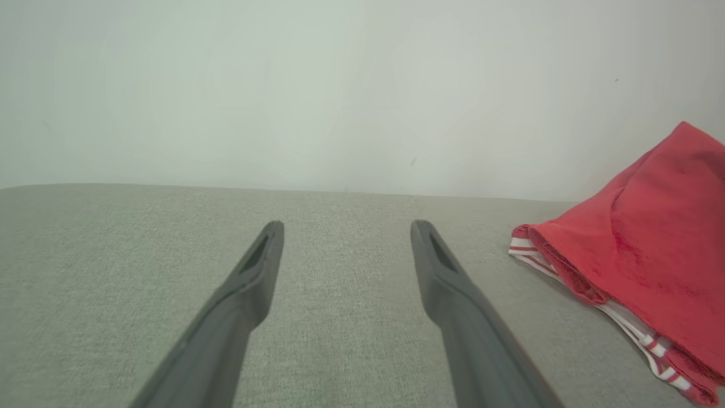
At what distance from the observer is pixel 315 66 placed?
489 mm

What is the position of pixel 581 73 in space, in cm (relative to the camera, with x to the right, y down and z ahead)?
(40.7, -24.4, 60.0)

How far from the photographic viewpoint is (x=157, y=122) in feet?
1.520

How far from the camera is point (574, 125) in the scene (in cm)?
64.8

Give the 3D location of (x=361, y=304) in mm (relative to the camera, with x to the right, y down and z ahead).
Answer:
(-1, 74, 227)

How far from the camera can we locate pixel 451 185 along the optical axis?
64.4cm

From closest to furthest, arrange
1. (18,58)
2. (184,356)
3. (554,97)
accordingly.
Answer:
(184,356), (18,58), (554,97)

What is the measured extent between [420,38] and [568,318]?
445 millimetres

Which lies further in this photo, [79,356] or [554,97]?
[554,97]

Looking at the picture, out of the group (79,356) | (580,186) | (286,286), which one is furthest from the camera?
(580,186)

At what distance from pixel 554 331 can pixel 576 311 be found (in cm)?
4.1

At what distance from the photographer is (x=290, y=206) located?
347 millimetres

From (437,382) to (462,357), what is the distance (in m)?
0.139

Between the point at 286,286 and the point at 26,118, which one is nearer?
the point at 286,286

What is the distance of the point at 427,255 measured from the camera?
8.9cm

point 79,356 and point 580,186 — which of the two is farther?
point 580,186

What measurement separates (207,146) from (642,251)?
56.2cm

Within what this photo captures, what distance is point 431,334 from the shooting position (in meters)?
0.213

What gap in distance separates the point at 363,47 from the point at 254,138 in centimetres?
22.5

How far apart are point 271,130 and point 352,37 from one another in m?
0.191

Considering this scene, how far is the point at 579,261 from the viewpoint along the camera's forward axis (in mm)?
270

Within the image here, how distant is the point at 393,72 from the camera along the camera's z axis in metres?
0.522

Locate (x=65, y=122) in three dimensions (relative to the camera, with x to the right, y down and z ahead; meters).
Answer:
(-0.442, -0.123, 0.428)
